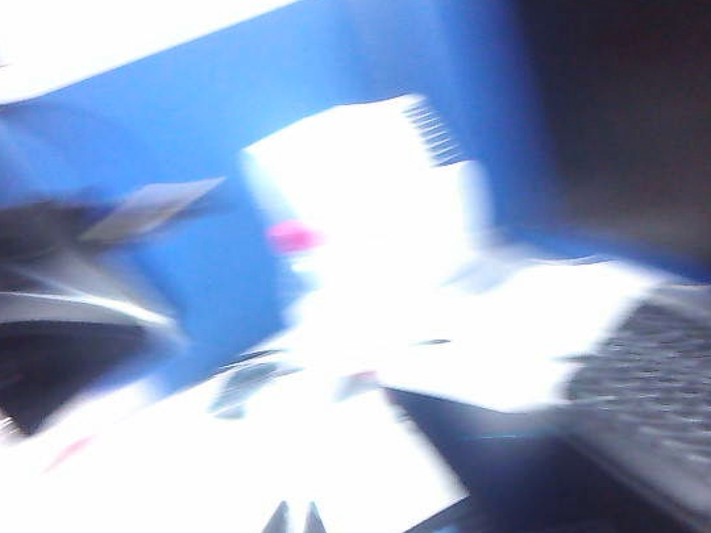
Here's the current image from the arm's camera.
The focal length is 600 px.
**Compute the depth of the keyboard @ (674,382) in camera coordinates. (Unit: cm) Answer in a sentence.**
The range from the camera to the keyboard @ (674,382) is 48.4 cm.

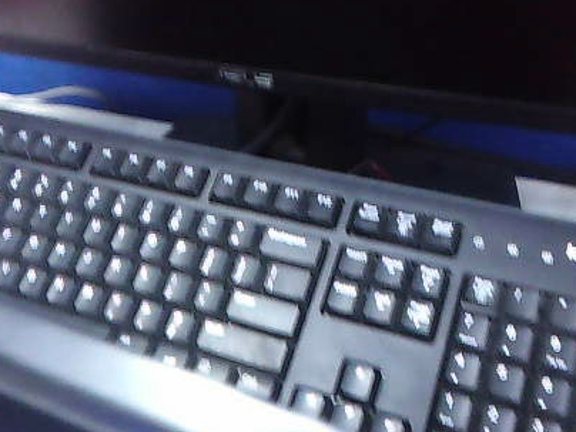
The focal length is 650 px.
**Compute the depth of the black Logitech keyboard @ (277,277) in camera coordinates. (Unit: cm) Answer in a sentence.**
The range from the camera to the black Logitech keyboard @ (277,277) is 32.8 cm.

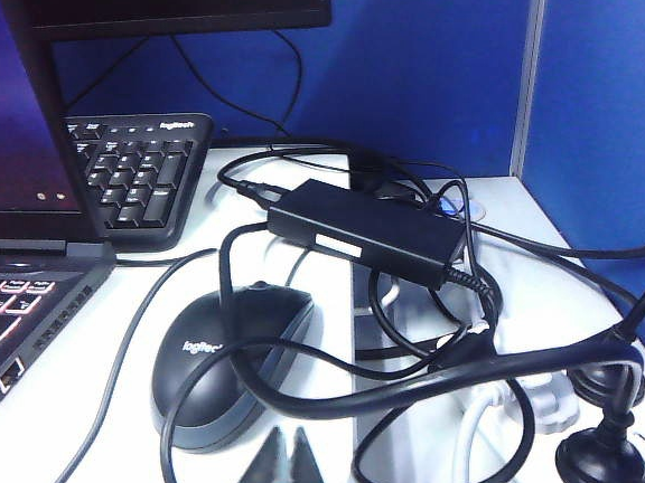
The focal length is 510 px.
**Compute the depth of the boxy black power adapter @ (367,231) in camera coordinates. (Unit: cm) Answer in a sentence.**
The range from the camera to the boxy black power adapter @ (367,231) is 33.8 cm.

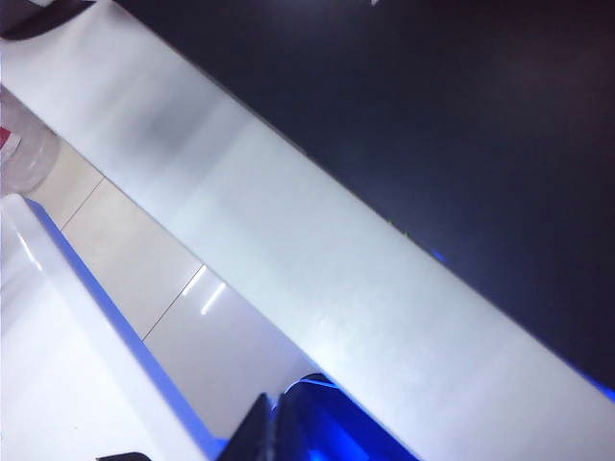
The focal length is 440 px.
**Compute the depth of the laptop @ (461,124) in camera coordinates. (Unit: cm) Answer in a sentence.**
The range from the camera to the laptop @ (461,124) is 16.1 cm.

